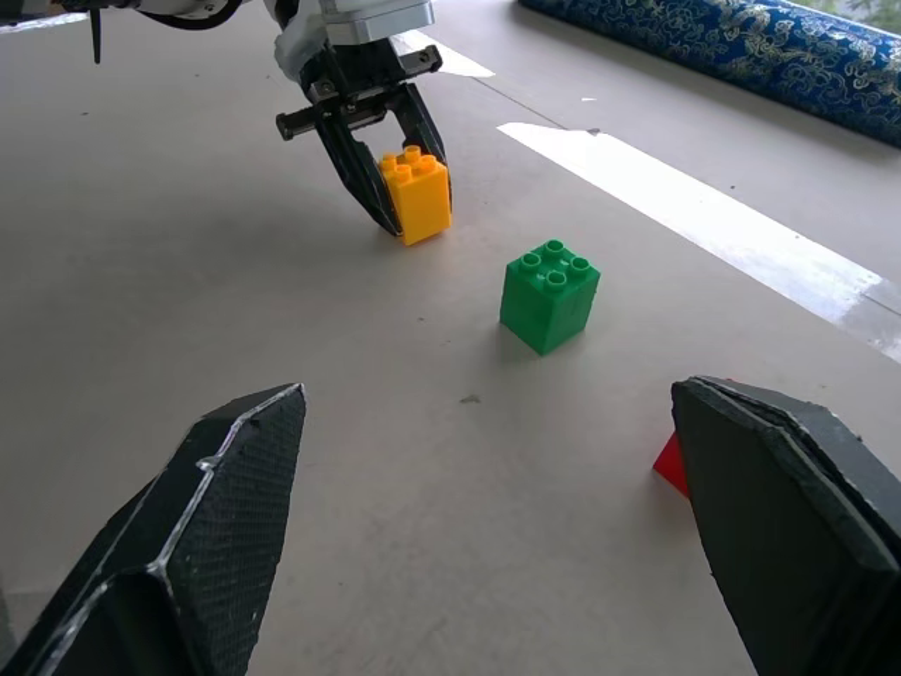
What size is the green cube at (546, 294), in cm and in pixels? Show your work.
Physical span: about 4.6 cm
Edges: (515, 334), (577, 256)
Span in the image = sqrt((577 - 515)^2 + (334 - 256)^2) = 100 px
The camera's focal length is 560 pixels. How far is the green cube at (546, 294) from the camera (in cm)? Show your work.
Distance = focal length * physical span / span in the image = 560 * 4.6 / 100 = 25.8 cm
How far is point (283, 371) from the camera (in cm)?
25.3
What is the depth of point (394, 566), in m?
0.20
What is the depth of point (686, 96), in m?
0.42
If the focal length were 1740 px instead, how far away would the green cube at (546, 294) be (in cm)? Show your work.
Distance = focal length * physical span / span in the image = 1740 * 4.6 / 100 = 80.0 cm
